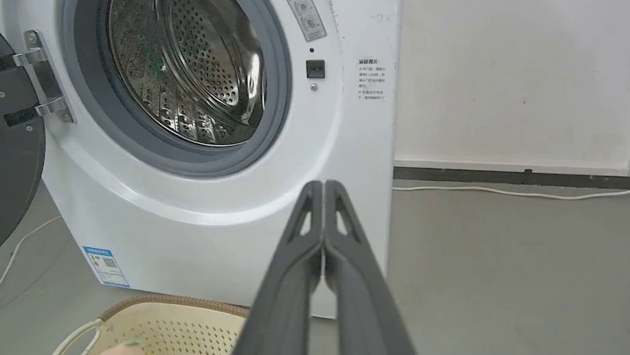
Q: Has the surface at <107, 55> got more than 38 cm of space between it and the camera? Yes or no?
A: yes
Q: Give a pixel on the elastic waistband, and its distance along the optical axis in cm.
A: I don't see any elastic waistband in this image.
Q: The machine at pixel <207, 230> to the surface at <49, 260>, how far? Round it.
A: approximately 61 cm
